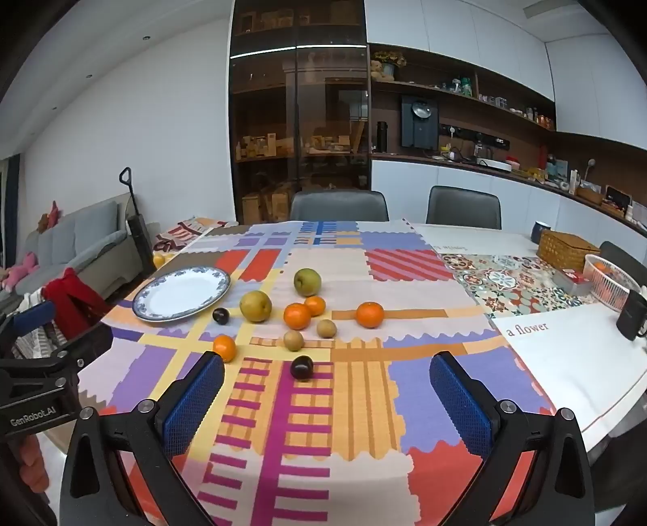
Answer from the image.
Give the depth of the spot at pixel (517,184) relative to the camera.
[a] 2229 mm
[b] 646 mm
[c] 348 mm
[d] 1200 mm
d
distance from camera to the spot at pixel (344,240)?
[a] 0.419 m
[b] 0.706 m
b
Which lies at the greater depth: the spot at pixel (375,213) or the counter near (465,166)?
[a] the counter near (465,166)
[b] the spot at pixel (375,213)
a
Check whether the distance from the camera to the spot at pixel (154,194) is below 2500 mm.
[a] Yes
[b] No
a
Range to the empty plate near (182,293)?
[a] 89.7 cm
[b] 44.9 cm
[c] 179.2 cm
b
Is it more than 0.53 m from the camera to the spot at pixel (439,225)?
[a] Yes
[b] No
a
